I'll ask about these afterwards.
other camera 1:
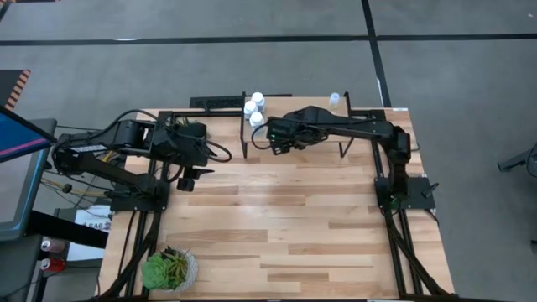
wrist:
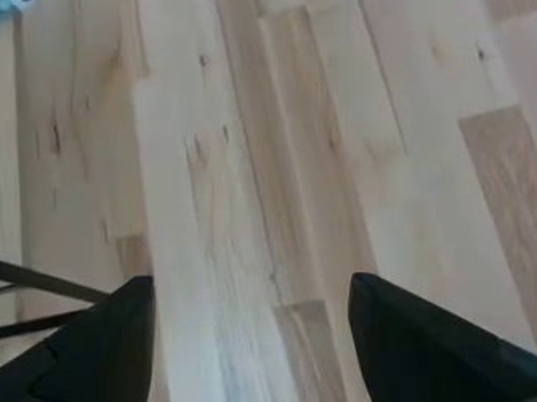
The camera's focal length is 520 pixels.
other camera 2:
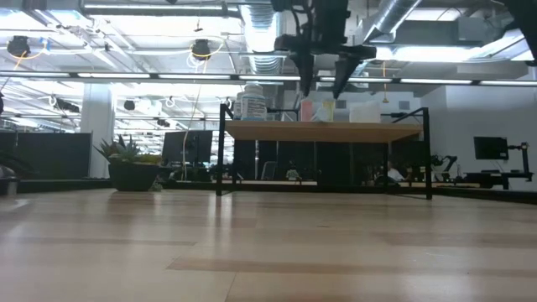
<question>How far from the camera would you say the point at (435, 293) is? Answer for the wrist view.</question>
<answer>~39.1 cm</answer>
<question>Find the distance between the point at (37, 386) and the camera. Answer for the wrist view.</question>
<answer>~5.8 cm</answer>
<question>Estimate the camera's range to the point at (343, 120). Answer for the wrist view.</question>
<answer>~44.1 cm</answer>
